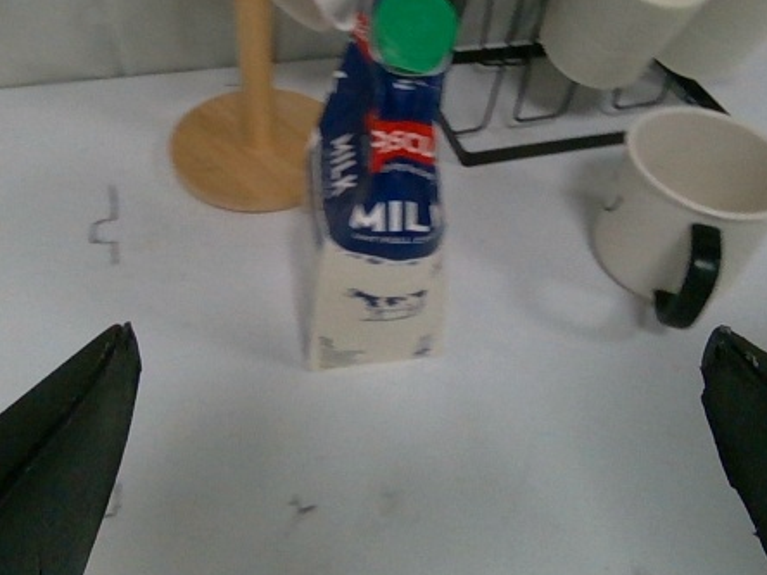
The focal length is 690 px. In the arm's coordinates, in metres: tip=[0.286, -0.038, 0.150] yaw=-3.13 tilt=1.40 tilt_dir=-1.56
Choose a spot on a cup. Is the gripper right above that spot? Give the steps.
Cup: pixel (703, 185)
Spot straight below the gripper: below the image
Gap right in the image: about 0.228 m
Gap up in the image: about 0.270 m
Image right, in the arm's axes = (cos(yaw), sin(yaw)) = (cos(-3.13), sin(-3.13)) = (-1.000, -0.012)
Image up, in the arm's axes = (-sin(yaw), cos(yaw)) = (0.012, -1.000)
Move = gap right * image right + gap up * image up = 0.228 * (-1.000, -0.012) + 0.270 * (0.012, -1.000) = (-0.225, -0.273) m
New position = tip + move = (0.286, -0.038) + (-0.225, -0.273) = (0.061, -0.311) m
Length of the move = sqrt((-0.225)^2 + (-0.273)^2) = 0.354 m
Lined up (within 0.02 m)? 0.354 >= 0.02, so no
